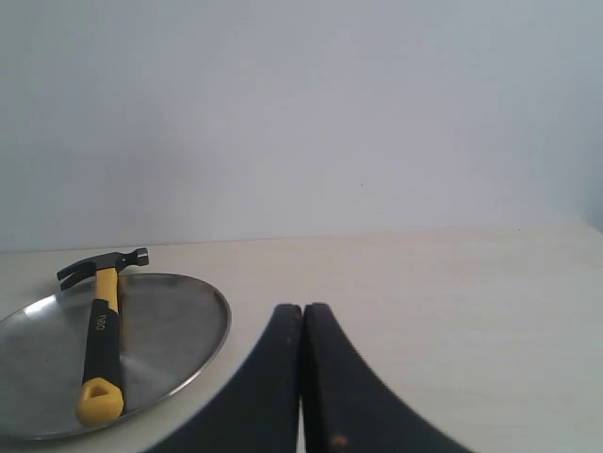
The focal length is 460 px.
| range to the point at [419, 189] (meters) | 0.700 |
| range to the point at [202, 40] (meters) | 0.610 |
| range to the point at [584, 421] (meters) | 0.372 |
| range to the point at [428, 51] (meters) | 0.621 |
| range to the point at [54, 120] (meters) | 0.650 |
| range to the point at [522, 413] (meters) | 0.384 |
